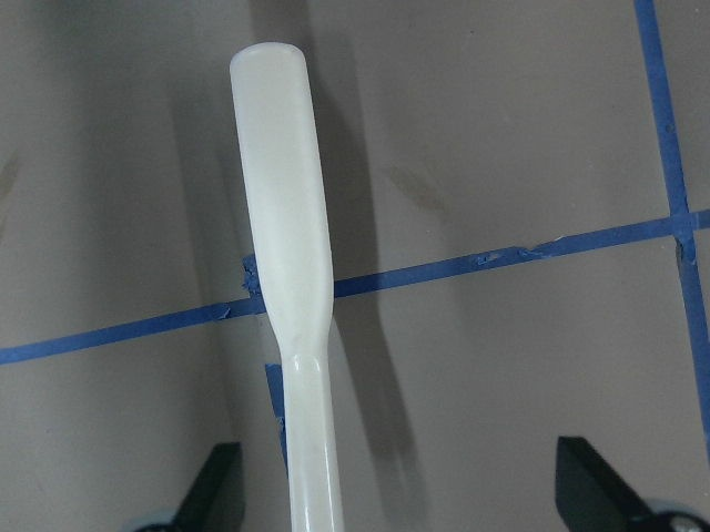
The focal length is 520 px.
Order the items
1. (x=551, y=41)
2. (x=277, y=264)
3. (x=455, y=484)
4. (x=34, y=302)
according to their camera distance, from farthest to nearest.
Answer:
(x=34, y=302)
(x=455, y=484)
(x=551, y=41)
(x=277, y=264)

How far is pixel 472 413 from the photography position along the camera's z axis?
0.970ft

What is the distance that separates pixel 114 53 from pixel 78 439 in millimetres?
238

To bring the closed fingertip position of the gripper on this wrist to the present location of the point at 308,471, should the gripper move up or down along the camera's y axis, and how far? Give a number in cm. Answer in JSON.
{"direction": "down", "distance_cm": 3.6}

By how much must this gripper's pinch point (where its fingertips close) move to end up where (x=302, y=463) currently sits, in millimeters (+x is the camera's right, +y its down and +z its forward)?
(-37, 33, 78)

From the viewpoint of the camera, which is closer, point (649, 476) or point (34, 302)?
point (649, 476)

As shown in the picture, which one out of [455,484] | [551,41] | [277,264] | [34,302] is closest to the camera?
[277,264]

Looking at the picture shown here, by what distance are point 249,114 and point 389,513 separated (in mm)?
238

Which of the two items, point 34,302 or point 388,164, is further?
point 34,302

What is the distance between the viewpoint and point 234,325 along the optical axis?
307mm

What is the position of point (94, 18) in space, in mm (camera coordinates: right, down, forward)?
(-154, -147, 302)

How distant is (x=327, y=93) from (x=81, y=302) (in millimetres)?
196

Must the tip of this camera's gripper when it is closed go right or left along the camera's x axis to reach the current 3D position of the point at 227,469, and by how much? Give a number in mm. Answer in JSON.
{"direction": "left", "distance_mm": 45}

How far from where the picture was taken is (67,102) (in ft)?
1.011

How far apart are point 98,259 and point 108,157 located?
6.2 centimetres

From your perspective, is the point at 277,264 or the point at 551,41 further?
the point at 551,41

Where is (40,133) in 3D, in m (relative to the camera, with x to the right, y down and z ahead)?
(-0.192, -0.081, 0.311)

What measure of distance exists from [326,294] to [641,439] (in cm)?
19.6

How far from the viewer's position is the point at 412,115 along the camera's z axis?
0.287m

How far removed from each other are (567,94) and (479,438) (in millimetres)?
197

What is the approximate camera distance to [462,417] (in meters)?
0.296

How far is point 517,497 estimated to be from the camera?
0.296 meters

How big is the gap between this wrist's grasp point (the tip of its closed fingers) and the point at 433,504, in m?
0.167

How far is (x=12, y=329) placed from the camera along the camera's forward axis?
323mm

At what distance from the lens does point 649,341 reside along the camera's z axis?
282mm

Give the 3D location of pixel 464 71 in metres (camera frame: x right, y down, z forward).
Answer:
(0.059, -0.108, 0.282)

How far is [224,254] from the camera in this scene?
304 mm
